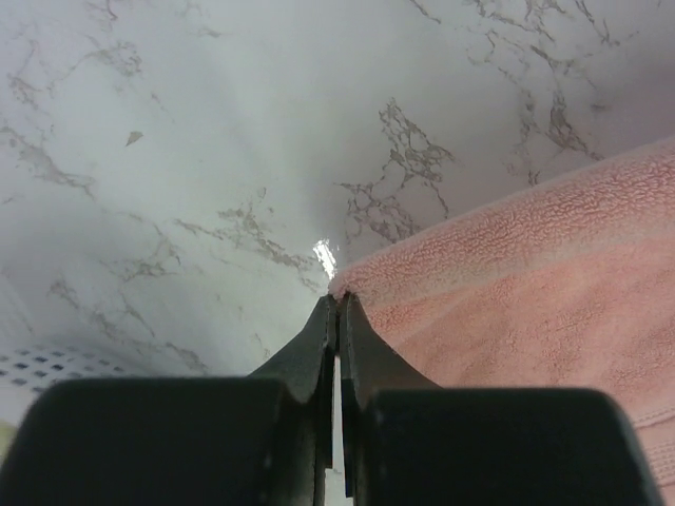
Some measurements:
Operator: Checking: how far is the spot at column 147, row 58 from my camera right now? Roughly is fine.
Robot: ~23 cm.
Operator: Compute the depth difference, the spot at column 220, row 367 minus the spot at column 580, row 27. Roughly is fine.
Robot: ~6 cm.
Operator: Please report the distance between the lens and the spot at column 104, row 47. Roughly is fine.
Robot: ~23 cm.
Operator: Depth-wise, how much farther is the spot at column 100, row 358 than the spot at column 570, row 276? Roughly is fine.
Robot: ~4 cm.
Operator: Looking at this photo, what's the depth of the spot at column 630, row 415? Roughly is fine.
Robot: ~24 cm.
